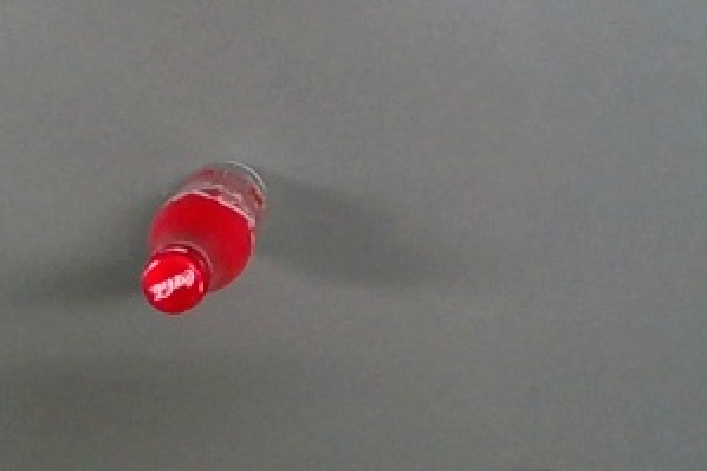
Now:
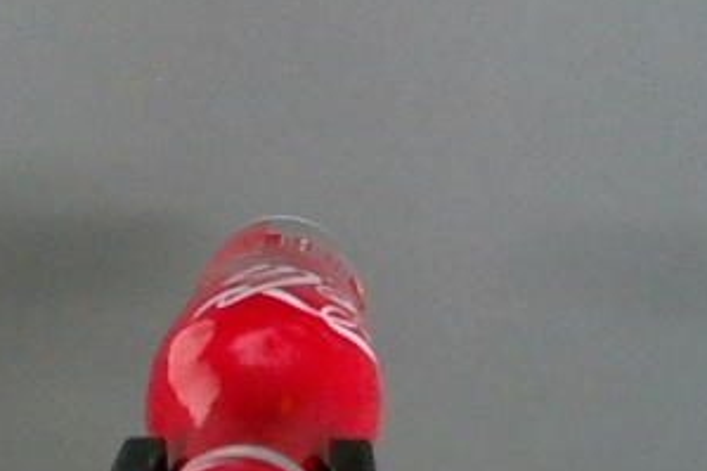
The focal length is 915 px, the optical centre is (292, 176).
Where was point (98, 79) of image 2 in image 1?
[104, 197]
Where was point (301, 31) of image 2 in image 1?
[302, 137]
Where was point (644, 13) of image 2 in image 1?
[650, 93]
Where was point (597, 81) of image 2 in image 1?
[608, 165]
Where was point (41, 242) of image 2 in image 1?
[57, 363]
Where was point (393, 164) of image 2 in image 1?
[406, 263]
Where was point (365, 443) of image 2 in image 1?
on the gripper
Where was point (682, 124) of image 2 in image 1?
[702, 203]
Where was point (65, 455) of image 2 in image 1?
out of view
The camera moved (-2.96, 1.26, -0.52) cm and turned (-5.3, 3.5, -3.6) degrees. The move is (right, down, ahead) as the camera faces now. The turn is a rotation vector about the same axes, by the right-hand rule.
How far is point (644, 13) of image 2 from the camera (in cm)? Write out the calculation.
Same point in image 1: (650, 93)
Lens distortion: small
Corrected for the turn = (650, 93) rotated by (5.3, -3.5, 3.6) degrees = (598, 30)
Disparity in x = 598 - 644 = -46 px
Pixels from centre = 598 - 292 = 306 px
Depth = (focal length * move right - pixels from centre * move ahead) / disparity = (915 * (-2.96) - 306 * (-0.52)) / (-46) = (-2708.4 - (-159.12)) / (-46) = -2549.28 / (-46) = 55.4 cm
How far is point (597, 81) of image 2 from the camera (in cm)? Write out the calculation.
Same point in image 1: (608, 165)
Lens distortion: small
Corrected for the turn = (608, 165) rotated by (5.3, -3.5, 3.6) degrees = (551, 99)
Disparity in x = 551 - 597 = -46 px
Pixels from centre = 551 - 292 = 259 px
Depth = (focal length * move right - pixels from centre * move ahead) / disparity = (915 * (-2.96) - 259 * (-0.52)) / (-46) = (-2708.4 - (-134.68)) / (-46) = -2573.72 / (-46) = 56.0 cm
